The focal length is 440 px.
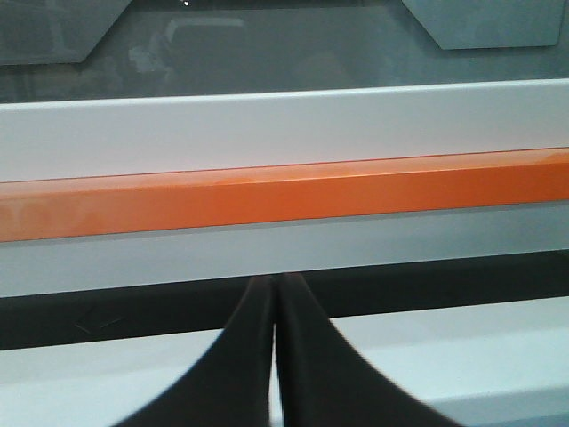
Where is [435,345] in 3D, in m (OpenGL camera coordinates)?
(0.086, -0.082, -0.237)

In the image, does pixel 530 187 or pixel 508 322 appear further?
pixel 508 322

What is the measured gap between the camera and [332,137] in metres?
0.23

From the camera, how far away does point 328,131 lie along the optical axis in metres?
0.22

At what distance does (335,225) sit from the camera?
0.783 feet

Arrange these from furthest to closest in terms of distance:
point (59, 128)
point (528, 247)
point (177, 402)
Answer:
point (528, 247) → point (59, 128) → point (177, 402)

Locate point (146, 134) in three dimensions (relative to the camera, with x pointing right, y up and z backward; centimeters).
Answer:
(-6.3, 2.9, -21.5)

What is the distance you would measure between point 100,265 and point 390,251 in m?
0.16

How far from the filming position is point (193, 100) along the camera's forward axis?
8.34 inches

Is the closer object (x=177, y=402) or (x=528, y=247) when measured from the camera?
(x=177, y=402)

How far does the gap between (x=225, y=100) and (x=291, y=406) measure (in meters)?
0.16

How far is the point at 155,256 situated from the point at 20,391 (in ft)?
0.29

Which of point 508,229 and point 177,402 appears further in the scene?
point 508,229

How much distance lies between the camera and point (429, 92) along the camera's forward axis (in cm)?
22.3

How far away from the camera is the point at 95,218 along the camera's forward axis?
20.3 cm

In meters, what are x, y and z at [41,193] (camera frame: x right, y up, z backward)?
(-0.105, 0.000, -0.198)

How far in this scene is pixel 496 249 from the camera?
10.09 inches

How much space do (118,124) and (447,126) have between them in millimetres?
167

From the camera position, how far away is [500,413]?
0.711ft

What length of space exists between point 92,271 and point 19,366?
0.196 feet

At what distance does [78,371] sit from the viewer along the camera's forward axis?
225mm

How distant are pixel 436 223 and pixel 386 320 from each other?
6.3cm

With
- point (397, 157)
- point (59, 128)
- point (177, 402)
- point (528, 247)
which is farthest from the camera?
point (528, 247)
